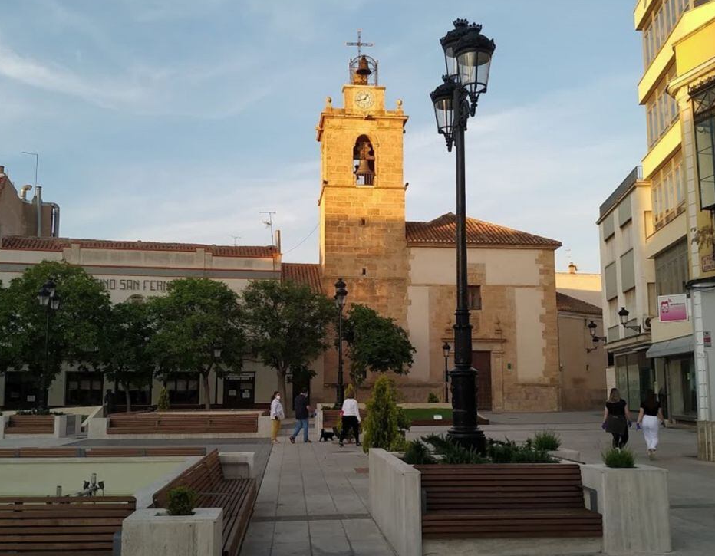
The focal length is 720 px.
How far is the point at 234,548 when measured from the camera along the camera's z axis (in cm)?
589

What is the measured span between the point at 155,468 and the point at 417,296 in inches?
1411

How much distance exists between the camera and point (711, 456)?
14616 mm

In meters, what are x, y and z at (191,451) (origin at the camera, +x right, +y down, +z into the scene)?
(-2.13, 2.22, 9.23)

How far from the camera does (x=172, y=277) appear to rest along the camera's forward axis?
4285 centimetres

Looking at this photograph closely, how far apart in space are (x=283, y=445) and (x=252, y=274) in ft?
80.6

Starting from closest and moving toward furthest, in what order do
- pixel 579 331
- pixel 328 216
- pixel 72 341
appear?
1. pixel 72 341
2. pixel 328 216
3. pixel 579 331

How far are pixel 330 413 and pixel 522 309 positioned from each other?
77.9 feet

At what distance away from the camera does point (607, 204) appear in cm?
3452

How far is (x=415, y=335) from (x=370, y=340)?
5.82m

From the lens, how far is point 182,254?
43.3m

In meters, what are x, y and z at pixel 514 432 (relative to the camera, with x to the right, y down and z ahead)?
(5.47, 5.37, 25.04)

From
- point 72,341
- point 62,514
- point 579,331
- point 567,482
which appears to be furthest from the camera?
point 579,331

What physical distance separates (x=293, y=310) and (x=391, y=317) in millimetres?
6497

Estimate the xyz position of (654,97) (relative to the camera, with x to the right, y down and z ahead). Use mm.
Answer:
(9902, -6044, 24162)

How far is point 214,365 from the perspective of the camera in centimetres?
3899

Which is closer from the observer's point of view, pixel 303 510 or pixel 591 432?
pixel 303 510

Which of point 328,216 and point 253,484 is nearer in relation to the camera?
point 253,484

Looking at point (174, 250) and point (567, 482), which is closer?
point (567, 482)

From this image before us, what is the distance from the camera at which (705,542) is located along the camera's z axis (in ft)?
24.2

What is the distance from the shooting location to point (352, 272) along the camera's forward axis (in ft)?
141

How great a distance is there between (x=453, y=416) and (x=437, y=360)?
3483cm

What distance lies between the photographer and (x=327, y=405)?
101ft
